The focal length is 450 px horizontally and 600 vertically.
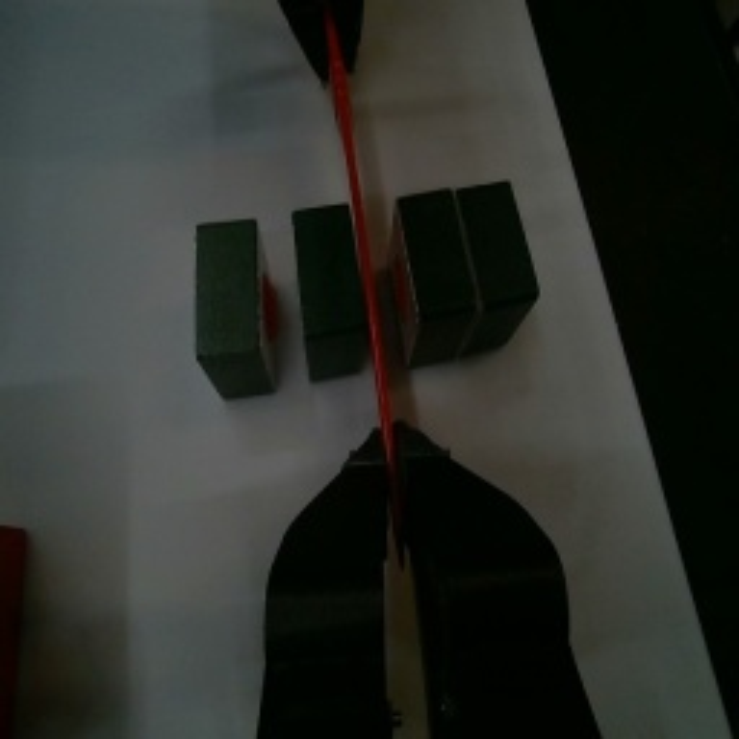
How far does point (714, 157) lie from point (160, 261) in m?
0.24

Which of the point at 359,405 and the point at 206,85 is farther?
the point at 206,85

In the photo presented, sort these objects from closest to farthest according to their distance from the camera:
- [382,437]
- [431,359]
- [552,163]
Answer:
[382,437]
[431,359]
[552,163]

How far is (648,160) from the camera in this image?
19.4cm

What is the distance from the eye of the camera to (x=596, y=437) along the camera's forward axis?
6.26 inches

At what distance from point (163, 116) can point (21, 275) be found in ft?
0.24

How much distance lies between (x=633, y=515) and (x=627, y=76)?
15.4 centimetres

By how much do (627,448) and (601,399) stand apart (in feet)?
0.05

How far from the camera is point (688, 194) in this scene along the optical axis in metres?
0.19

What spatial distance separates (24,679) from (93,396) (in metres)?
0.07

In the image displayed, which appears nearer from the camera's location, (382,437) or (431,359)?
(382,437)

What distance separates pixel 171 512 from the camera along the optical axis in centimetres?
14.8

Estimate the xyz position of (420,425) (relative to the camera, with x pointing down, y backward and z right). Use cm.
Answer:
(1.5, -15.8, 1.7)

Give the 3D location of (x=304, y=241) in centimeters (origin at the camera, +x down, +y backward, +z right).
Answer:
(-3.0, -13.9, -2.1)

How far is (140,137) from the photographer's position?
0.19 m

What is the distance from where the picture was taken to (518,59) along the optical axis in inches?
8.13

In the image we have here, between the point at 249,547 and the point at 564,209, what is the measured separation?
158mm

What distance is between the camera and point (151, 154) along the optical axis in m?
0.18

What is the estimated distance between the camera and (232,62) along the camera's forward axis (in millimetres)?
200

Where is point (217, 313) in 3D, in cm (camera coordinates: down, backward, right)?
(-1.3, -13.5, -4.7)

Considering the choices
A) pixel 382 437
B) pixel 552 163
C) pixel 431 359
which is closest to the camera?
pixel 382 437

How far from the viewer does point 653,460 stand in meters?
0.16

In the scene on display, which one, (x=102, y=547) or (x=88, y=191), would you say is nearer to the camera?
(x=102, y=547)
